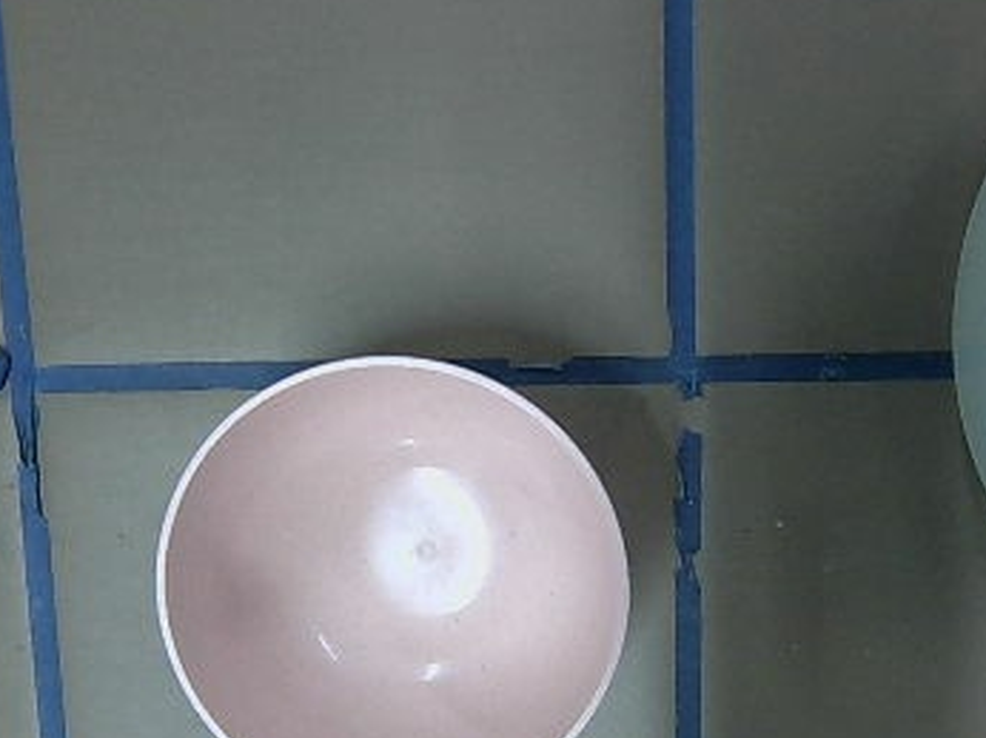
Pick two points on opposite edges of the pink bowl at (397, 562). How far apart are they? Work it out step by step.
True span ≈ 14.8 cm
Edges: (180, 480), (603, 692)
Span in pixels = √((603 − 180)² + (692 − 480)²) = 473 px
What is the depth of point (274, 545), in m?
0.460
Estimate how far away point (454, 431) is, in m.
0.449
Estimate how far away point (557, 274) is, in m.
0.463
